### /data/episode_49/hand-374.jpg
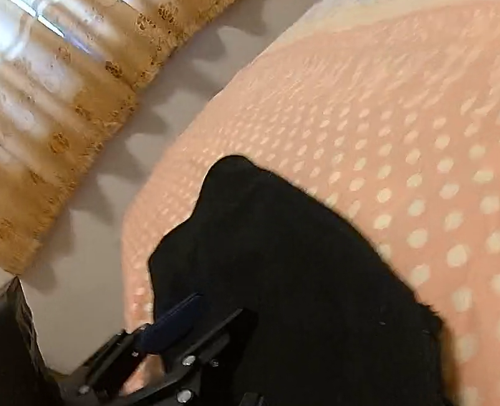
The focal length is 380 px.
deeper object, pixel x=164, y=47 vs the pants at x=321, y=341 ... pixel x=164, y=47
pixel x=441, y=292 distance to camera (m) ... 0.121
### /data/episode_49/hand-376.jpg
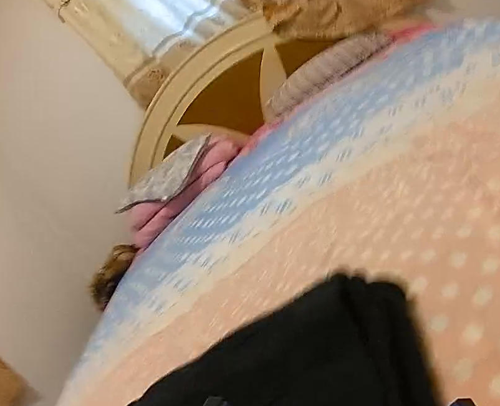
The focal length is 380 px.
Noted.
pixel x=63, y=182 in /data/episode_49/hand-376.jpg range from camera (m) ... 1.977
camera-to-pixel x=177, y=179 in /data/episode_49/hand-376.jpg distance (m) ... 1.401
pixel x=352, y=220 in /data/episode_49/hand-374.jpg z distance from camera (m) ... 0.179
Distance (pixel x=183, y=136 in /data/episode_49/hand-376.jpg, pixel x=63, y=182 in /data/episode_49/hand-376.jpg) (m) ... 0.762
